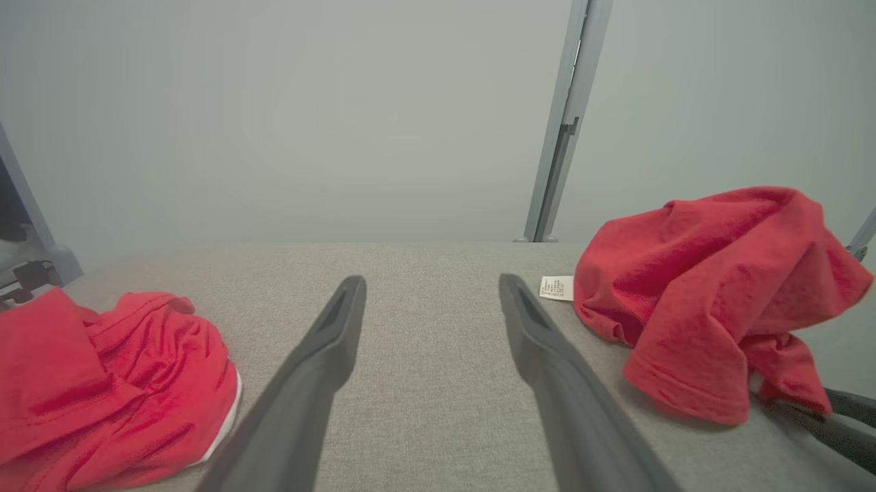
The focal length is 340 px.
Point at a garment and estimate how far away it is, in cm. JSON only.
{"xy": [704, 294], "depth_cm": 19.5}
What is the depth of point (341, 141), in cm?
61.2
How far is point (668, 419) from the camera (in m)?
0.22
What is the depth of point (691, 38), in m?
0.61
